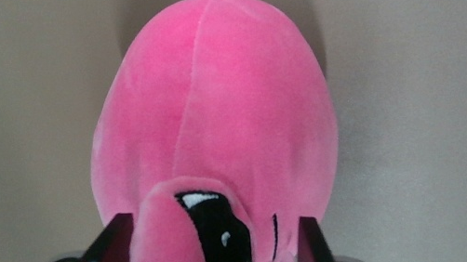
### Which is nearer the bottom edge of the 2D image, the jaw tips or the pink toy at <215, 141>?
The jaw tips.

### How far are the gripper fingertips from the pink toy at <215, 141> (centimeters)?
Roughly 5.7 centimeters.

